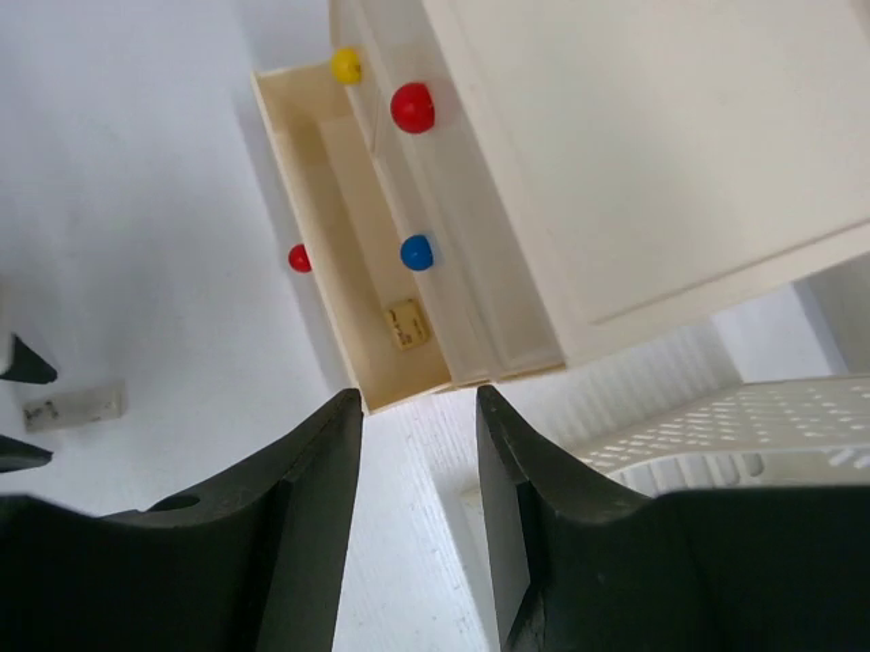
Please find the distance between the block located at (x=75, y=405) and the gripper's fingertips. I need it in centimeters. Leave out the unit. Answer: 30.0
